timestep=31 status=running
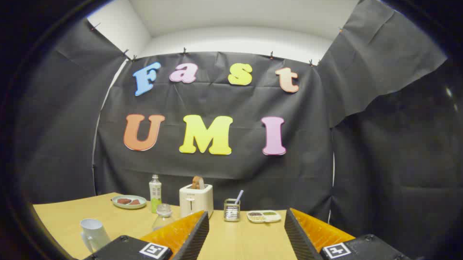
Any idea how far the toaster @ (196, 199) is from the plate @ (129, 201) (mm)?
440 mm
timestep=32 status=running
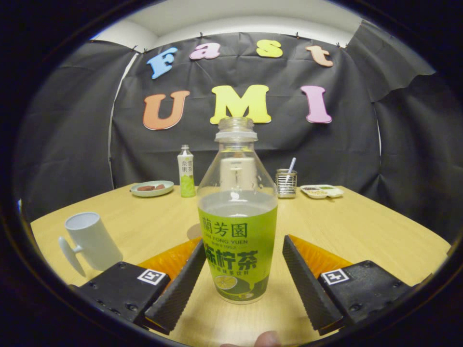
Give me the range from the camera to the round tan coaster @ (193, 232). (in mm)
311 mm
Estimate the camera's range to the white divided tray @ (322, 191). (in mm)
504 mm
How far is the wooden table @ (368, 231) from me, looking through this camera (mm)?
216 mm
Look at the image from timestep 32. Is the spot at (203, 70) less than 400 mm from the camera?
no
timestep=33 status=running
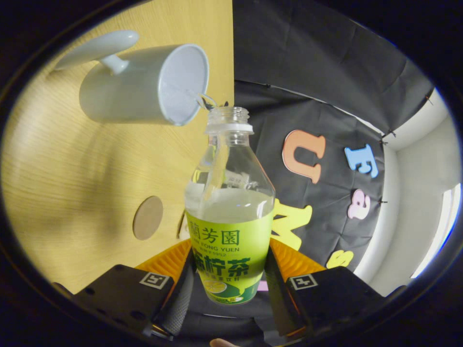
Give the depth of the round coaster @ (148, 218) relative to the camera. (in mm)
307 mm
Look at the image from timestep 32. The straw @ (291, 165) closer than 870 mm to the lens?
yes
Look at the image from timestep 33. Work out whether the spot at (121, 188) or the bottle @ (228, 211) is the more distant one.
the spot at (121, 188)
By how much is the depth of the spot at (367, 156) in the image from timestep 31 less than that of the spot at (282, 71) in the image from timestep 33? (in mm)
162 mm
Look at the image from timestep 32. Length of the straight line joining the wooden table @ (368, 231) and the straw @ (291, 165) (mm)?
421 mm
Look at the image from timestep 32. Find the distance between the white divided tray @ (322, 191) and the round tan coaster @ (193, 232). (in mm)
468 mm
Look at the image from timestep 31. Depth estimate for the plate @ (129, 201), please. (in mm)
622 mm
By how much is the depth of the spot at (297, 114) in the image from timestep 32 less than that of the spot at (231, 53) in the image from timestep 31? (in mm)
551 mm
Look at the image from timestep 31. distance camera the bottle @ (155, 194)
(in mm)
609 mm
